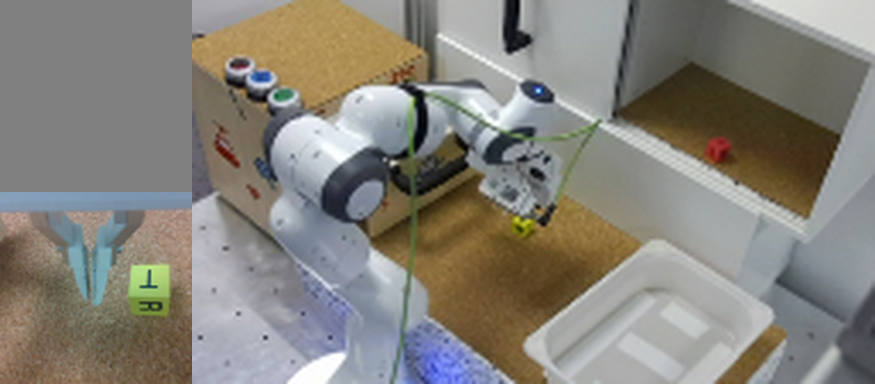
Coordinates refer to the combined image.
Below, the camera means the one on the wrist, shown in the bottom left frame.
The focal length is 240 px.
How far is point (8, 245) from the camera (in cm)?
31.9
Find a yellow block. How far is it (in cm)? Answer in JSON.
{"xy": [149, 291], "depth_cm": 20.2}
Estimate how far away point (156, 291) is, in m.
0.20
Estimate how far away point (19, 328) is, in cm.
24.8
